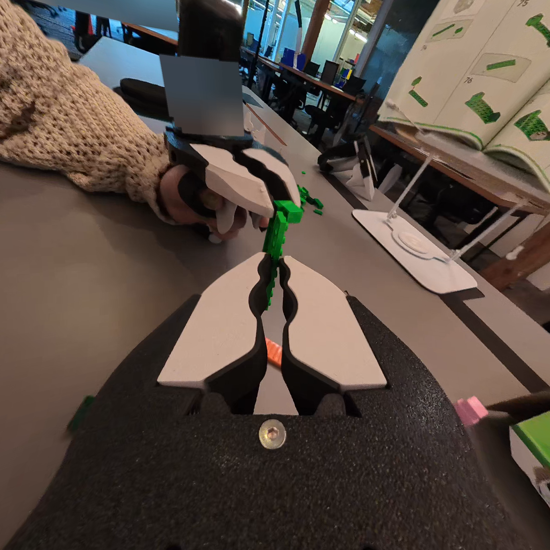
[request] Let me know the depth of the surface at (497, 439). No need to be exact. Tell me briefly.
[reply] The surface at (497, 439) sits about 0.21 m away.
[request] camera distance: the surface at (437, 317) less than the surface at (398, 3)? Answer yes or no.
[reply] Yes.
[request] How far does the surface at (514, 131) lie from the point of view of this shot? No need to be exact. Tell me briefly.
[reply] It's about 0.28 m away.
[request] What is the depth value of the surface at (531, 36)? No need to be exact. Tell me briefly.
[reply] It's roughly 0.27 m from the lens.
[request] Report the depth value at the surface at (325, 253). No need to be exact. Tell me briefly.
[reply] About 0.33 m from the camera.
[request] How far is the surface at (514, 131) located from the surface at (325, 253)? No need to be exact. Tell me briefly.
[reply] My estimate is 0.27 m.
